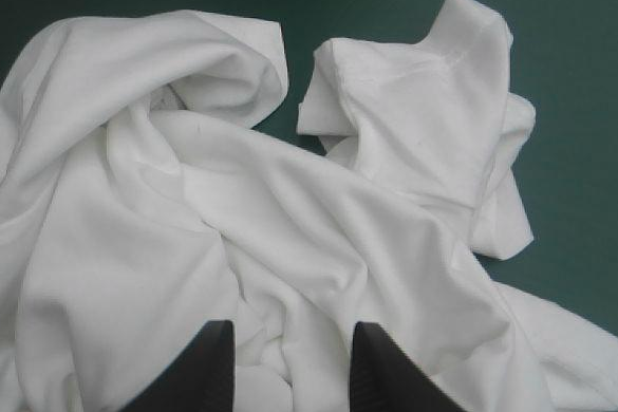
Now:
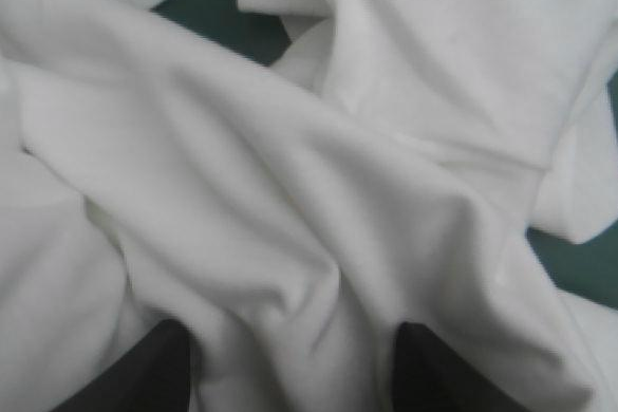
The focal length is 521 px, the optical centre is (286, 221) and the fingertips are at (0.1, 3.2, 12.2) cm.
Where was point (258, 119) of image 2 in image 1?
[322, 183]
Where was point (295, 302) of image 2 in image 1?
[343, 285]
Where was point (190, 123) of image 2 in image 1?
[284, 187]
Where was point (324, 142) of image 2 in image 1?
[358, 193]
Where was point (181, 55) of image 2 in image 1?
[281, 151]
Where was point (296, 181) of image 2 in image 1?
[343, 215]
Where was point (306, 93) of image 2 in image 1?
[347, 170]
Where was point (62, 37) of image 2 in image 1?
[210, 147]
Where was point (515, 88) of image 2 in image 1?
[453, 166]
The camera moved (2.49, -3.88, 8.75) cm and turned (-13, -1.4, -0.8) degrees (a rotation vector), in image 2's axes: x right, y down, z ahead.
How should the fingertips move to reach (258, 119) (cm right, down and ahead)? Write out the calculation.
Match in image 1: (322, 183)
Lens distortion: small
Without the rotation = (322, 183) rotated by (13, 1.4, 0.8) degrees = (338, 60)
Parallax in x = 338 - 258 = 80 px
Pixels from centre = 338 - 286 = 52 px
Depth = (focal length * move right - pixels from centre * move ahead) / parallax = (521 * 2.49 - 52 * 8.75) / 80 = (1297.29 - 455) / 80 = 842.29 / 80 = 10.5 cm
Right of the camera = (x - centre x) * depth / focal length = (258 - 286) * 10.5 / 521 = -0.6 cm
Down from the camera = (y - centre y) * depth / focal length = (119 - 221) * 10.5 / 521 = -2.1 cm
From the fingertips = (right, down, depth) - fingertips = (-0.6, -2.1, 10.5) - (0.1, 3.2, 12.2) = (-0.7, -5.3, -1.7) cm
Would the fingertips close on that exact spot? no
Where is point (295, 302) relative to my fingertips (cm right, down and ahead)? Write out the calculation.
Match in image 1: (343, 285)
Lens distortion: small
Without the rotation = (343, 285) rotated by (13, 1.4, 0.8) degrees = (356, 167)
Parallax in y = 167 - 302 = -135 px
Pixels from centre = 167 - 221 = -54 px
Depth = (focal length * move down - pixels from centre * move ahead) / parallax = (521 * (-3.88) - (-54) * 8.75) / (-135) = (-2021.48 - (-472.5)) / (-135) = -1548.98 / (-135) = 11.5 cm
Right of the camera = (x - centre x) * depth / focal length = (295 - 286) * 11.5 / 521 = 0.2 cm
Down from the camera = (y - centre y) * depth / focal length = (302 - 221) * 11.5 / 521 = 1.8 cm
From the fingertips = (right, down, depth) - fingertips = (0.2, 1.8, 11.5) - (0.1, 3.2, 12.2) = (0.1, -1.4, -0.7) cm
Would the fingertips close on that exact spot? maybe
